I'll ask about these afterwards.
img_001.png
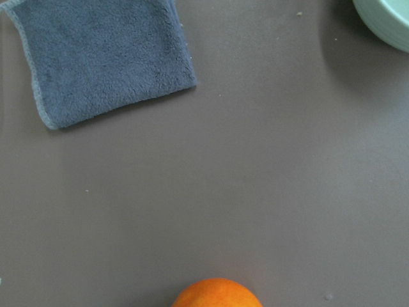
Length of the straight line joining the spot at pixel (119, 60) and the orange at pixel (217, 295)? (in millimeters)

approx. 184 millimetres

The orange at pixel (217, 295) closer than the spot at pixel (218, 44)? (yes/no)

yes

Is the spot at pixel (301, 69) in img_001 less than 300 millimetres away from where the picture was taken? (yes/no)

yes

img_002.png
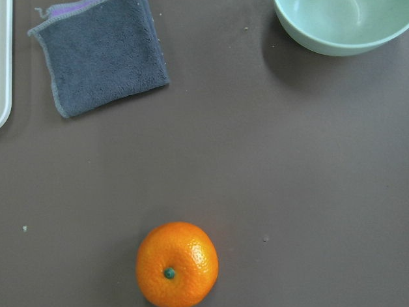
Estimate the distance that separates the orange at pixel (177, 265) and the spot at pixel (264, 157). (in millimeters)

approx. 132 millimetres

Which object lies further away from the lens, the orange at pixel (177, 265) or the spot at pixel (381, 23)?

the spot at pixel (381, 23)

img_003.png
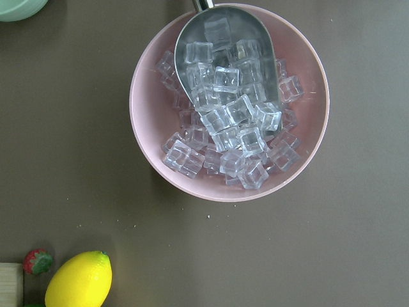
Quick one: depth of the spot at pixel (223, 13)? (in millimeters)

approx. 288 millimetres

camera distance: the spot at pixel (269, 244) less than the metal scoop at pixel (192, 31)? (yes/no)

no

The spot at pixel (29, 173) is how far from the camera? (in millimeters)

approx. 398 millimetres

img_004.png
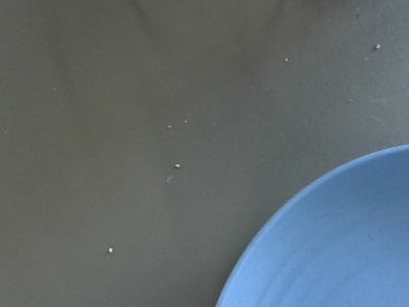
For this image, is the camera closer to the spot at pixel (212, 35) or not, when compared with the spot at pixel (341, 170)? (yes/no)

no

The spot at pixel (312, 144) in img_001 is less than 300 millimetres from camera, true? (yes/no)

yes

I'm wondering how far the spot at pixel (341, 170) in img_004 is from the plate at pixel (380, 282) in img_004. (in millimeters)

approx. 60 millimetres

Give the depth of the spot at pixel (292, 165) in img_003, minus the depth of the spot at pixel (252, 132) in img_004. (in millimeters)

51 millimetres

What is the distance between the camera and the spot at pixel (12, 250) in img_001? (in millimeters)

approx. 232 millimetres

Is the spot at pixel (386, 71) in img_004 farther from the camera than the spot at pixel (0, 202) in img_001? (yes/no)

yes

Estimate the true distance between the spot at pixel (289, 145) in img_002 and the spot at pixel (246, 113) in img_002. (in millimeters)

approx. 54 millimetres

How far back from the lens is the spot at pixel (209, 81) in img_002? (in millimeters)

approx. 320 millimetres

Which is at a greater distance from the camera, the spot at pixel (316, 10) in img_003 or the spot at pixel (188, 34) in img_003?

the spot at pixel (316, 10) in img_003

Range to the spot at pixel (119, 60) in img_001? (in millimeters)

approx. 232 millimetres

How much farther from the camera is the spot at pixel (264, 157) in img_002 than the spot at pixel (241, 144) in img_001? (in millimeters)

69 millimetres

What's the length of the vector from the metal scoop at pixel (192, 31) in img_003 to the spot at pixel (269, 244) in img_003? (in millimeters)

approx. 275 millimetres

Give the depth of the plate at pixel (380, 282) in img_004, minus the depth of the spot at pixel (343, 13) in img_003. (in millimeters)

-142 millimetres

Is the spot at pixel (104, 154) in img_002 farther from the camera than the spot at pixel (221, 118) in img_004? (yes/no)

yes

